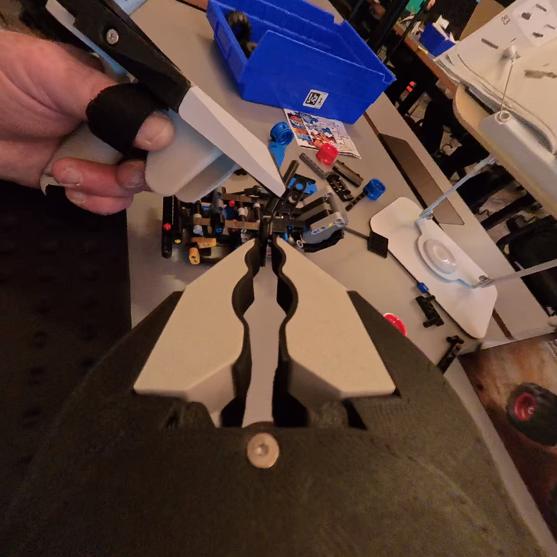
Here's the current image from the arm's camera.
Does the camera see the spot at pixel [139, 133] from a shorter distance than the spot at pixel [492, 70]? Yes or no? Yes.
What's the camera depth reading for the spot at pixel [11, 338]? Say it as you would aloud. Fifteen centimetres.
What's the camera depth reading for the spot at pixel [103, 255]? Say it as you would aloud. Twenty centimetres.
